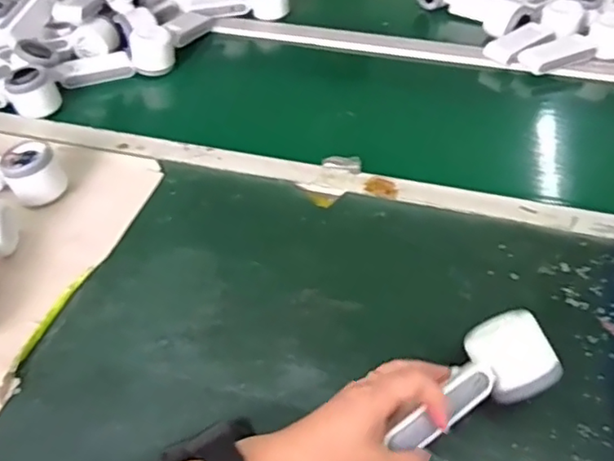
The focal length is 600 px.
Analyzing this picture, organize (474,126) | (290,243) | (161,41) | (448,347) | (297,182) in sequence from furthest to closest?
(474,126)
(161,41)
(297,182)
(290,243)
(448,347)

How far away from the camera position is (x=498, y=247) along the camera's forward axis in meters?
0.621

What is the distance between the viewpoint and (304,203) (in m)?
0.668

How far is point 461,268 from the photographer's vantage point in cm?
60.1

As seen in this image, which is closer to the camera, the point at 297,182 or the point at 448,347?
the point at 448,347

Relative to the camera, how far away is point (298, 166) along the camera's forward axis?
0.715 m

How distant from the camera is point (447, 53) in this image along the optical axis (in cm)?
93.5

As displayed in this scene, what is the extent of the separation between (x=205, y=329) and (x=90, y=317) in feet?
0.366

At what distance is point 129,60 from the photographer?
0.876 meters

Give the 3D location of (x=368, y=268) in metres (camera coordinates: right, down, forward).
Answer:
(0.062, 0.038, 0.601)

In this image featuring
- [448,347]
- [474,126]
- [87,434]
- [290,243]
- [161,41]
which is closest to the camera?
[87,434]

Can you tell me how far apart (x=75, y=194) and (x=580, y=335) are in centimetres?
54.1

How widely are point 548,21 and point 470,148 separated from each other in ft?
0.703

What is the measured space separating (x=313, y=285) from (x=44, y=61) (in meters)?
0.519

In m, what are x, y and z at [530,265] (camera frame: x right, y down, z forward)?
(0.222, 0.035, 0.602)

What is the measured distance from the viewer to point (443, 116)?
0.940 m

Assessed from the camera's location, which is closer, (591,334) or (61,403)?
(61,403)

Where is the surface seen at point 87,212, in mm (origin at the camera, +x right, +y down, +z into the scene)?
(-243, -20, 650)

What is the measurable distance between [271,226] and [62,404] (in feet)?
0.885

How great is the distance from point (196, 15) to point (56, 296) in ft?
1.869

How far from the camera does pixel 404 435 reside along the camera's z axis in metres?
0.415

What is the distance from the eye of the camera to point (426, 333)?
1.768ft

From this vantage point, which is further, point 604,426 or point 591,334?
point 591,334
